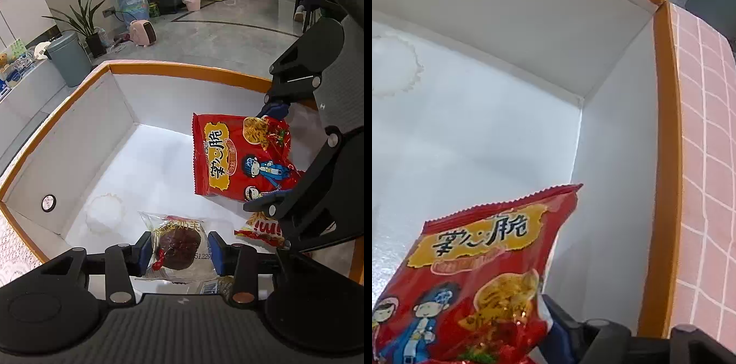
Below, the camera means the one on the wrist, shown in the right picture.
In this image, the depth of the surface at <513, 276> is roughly 12.4 centimetres.
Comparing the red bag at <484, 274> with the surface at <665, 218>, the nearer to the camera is the red bag at <484, 274>.
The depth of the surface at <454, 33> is 27.9 centimetres.
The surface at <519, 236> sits 13.4 centimetres from the camera.
